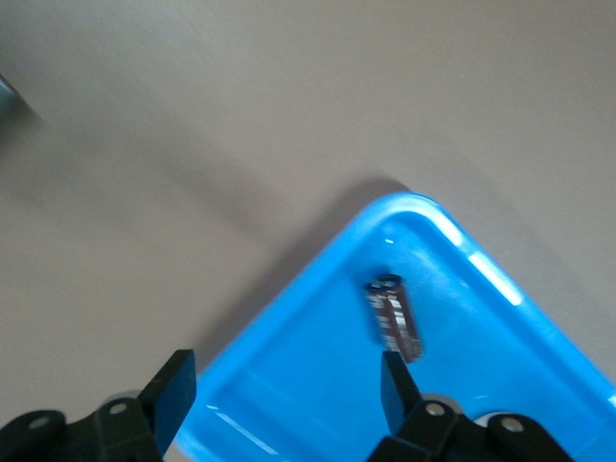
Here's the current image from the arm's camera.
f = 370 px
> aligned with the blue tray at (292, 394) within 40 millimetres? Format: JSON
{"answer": false}
